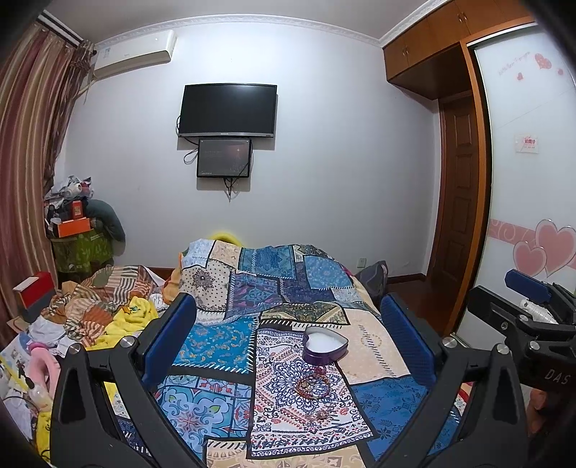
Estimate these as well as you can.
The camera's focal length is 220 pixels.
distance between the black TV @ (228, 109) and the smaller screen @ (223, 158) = 38 centimeters.
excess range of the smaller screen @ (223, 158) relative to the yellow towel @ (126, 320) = 96 centimeters.
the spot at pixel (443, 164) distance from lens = 178 centimeters.
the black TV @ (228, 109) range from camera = 141 centimeters.
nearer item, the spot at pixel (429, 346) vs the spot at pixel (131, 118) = The spot at pixel (429, 346).
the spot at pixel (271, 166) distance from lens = 163 centimeters.
